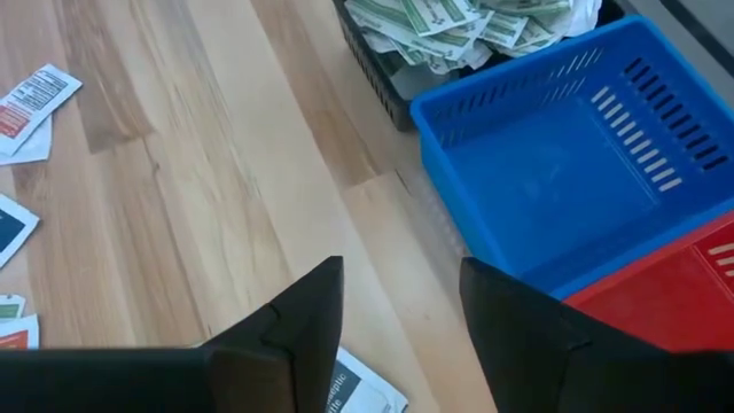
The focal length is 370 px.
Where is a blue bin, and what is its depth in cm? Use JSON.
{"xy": [577, 139], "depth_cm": 24.4}
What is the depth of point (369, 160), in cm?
23.6
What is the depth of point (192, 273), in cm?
20.7
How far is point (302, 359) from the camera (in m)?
0.064
